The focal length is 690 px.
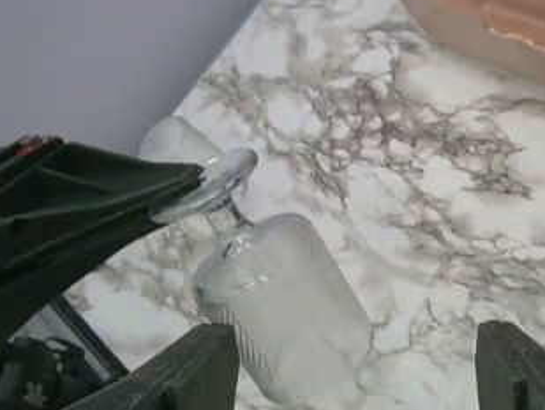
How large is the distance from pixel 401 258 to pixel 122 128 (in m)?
0.52

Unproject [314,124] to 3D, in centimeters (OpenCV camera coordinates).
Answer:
(5.2, -9.4, 82.9)

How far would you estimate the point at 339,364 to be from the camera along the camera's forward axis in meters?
0.33

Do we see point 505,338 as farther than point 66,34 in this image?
No

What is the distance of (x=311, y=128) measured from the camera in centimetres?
83.2

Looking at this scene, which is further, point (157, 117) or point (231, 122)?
point (157, 117)

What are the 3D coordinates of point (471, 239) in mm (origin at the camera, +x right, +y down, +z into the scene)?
(185, 32, 625)

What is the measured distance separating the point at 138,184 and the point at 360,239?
396mm

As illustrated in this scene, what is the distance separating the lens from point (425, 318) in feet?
2.01

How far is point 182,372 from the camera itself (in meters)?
0.11

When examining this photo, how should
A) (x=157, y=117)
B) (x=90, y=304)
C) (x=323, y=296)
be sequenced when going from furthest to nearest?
(x=157, y=117)
(x=90, y=304)
(x=323, y=296)

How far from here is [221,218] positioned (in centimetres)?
34.0

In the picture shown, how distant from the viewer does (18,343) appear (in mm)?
730

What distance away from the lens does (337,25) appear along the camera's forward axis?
0.90m

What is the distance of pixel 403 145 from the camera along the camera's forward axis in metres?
0.73

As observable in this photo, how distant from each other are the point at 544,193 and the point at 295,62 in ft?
1.35

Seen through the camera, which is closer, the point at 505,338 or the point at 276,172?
the point at 505,338

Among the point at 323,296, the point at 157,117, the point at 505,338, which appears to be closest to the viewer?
the point at 505,338

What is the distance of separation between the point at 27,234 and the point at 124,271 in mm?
587

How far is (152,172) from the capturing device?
349 millimetres

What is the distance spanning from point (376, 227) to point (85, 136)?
1.589ft

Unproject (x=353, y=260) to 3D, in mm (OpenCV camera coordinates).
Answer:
(82, 56, 695)

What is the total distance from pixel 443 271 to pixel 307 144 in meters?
0.26
